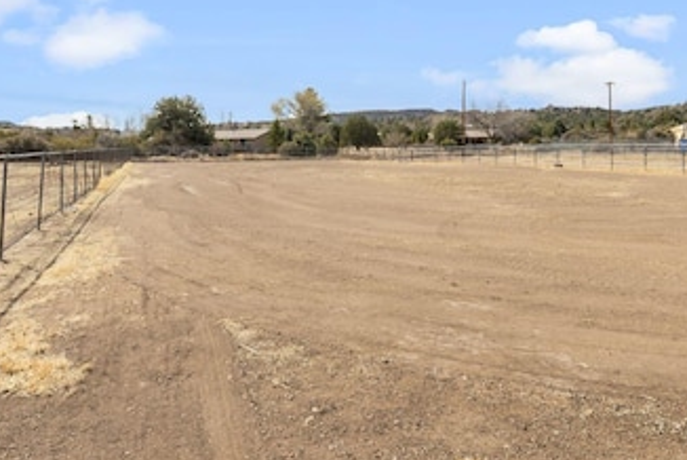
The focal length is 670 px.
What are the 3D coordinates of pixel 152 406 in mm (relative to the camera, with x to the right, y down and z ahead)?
(-1464, 1339, 5476)

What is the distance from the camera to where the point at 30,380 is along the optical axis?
598 centimetres

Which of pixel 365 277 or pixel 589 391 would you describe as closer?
pixel 589 391

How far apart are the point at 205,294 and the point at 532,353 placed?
451cm

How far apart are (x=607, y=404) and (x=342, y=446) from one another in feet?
6.92

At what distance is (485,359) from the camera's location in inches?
247

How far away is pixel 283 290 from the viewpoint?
9319mm

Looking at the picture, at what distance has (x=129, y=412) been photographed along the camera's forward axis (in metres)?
5.36

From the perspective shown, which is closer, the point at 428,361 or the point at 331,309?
the point at 428,361

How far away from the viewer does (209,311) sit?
827 cm

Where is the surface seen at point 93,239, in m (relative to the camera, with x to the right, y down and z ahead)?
(-5.11, 0.15, 14.20)

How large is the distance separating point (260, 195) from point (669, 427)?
21.5m

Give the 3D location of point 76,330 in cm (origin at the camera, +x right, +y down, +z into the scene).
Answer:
(-284, 104, 753)

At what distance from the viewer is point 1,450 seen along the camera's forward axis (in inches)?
188

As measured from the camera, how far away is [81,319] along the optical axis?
7.95 m

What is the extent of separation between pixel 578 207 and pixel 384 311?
1339 centimetres

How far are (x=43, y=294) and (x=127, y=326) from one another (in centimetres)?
225

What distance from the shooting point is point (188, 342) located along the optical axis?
7.04 m

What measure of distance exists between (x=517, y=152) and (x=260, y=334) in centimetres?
5813

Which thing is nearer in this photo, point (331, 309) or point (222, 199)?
point (331, 309)

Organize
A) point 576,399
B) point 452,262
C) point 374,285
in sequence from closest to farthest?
point 576,399
point 374,285
point 452,262

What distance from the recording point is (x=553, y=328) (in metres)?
7.31

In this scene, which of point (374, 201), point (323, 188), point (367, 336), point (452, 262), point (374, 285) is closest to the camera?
point (367, 336)
